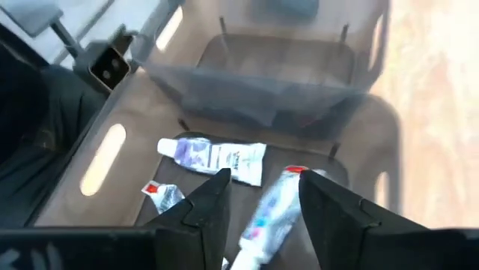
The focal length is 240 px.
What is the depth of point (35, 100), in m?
0.548
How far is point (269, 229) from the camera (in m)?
0.176
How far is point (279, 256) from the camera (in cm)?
18.7
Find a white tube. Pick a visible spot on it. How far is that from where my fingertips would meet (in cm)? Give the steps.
Where the fingertips would meet: pixel (264, 178), depth: about 10.9 cm
White tube: pixel (271, 210), depth: about 18.0 cm
Forward = object depth - fingertip depth = 18.0 - 10.9 = 7.1 cm
Right of the fingertips: about 1.2 cm
Down from the fingertips: about 3.6 cm
Total distance = sqrt(forward^2 + right^2 + down^2) = sqrt(7.1^2 + 1.2^2 + 3.6^2) = 8.1 cm
